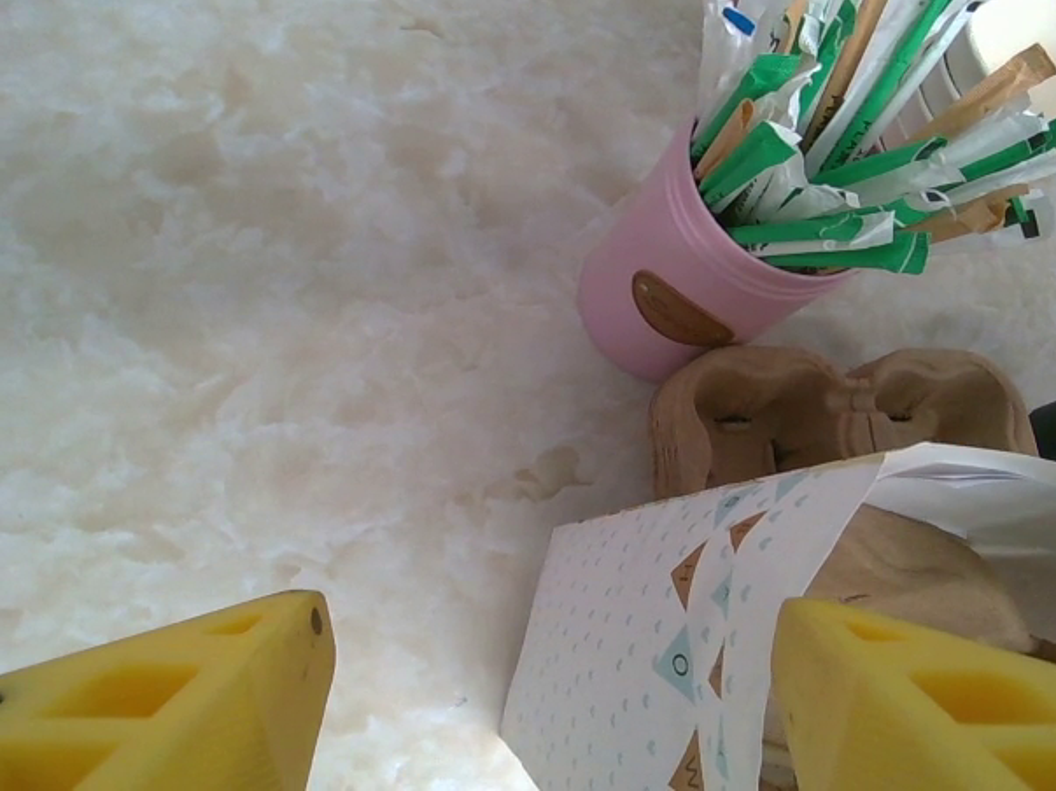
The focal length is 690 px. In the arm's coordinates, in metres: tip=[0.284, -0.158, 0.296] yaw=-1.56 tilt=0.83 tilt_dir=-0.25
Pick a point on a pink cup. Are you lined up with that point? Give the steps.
Pink cup: pixel (671, 291)
Where the gripper would land if it went straight down: (401, 619)
Error right in the picture ~ 0.108 m
Error up in the picture ~ 0.149 m
Picture right, in the arm's axes = (cos(yaw), sin(yaw)) = (cos(-1.56), sin(-1.56)) = (0.011, -1.000)
Picture up, in the arm's axes = (-sin(yaw), cos(yaw)) = (1.000, 0.011)
Move = error right * picture right + error up * picture up = 0.108 * (0.011, -1.000) + 0.149 * (1.000, 0.011) = (0.150, -0.106) m
Target = tip + move = (0.284, -0.158) + (0.150, -0.106) = (0.434, -0.264) m
Distance to move = sqrt(0.150**2 + (-0.106)**2) = 0.184 m
Lined up (within 0.02 m)? 0.184 >= 0.02, so no
